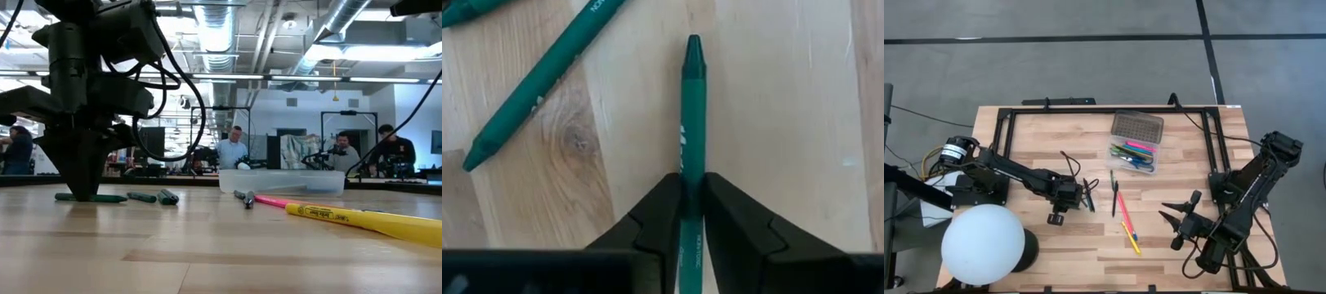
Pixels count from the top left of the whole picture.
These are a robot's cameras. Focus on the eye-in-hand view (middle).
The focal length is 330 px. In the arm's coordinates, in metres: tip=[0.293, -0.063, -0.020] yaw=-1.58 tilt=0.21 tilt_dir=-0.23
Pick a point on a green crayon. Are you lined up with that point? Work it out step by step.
Green crayon: pixel (565, 54)
Spot straight below the gripper: (693, 189)
Error right in the image ≈ -0.038 m
Error up in the image ≈ 0.044 m
Image right, in the arm's axes = (cos(yaw), sin(yaw)) = (cos(-1.58), sin(-1.58)) = (-0.009, -1.000)
Image up, in the arm's axes = (-sin(yaw), cos(yaw)) = (1.000, -0.009)
Move = error right × image right + error up × image up = -0.038 × (-0.009, -1.000) + 0.044 × (1.000, -0.009) = (0.044, 0.038) m
Goal = tip + move = (0.293, -0.063) + (0.044, 0.038) = (0.337, -0.025) m
Distance to move = √(0.044² + 0.038²) = 0.058 m
Lined up (within 0.02 m)? 0.058 ≥ 0.02, so no
